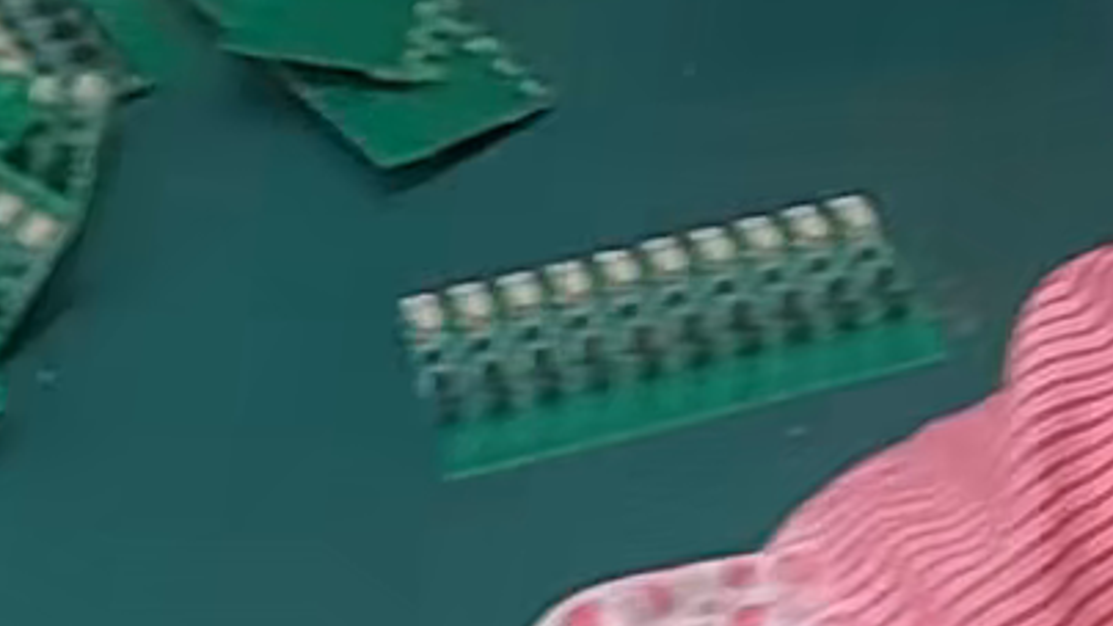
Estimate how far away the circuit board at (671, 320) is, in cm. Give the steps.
Endpoints: (415, 393), (913, 279)
Real size: about 13.9 cm
Size in the image = sqrt((913 - 415)^2 + (393 - 279)^2) = 511 px
Focal length: about 1980 px
Distance from the camera = focal length * real size / size in the image = 1980 * 13.9 / 511 = 53.9 cm
